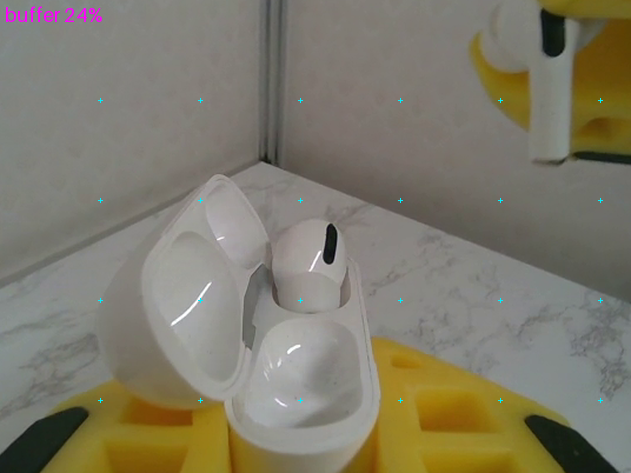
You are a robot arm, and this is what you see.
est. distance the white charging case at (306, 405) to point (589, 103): 2.9 in.
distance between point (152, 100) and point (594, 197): 24.7 in.
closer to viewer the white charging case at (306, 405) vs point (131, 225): The white charging case at (306, 405).
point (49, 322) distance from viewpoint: 19.1 in.
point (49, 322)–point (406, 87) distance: 22.9 in.
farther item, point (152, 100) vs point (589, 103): Point (152, 100).
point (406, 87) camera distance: 27.9 in.
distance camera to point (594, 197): 24.6 in.
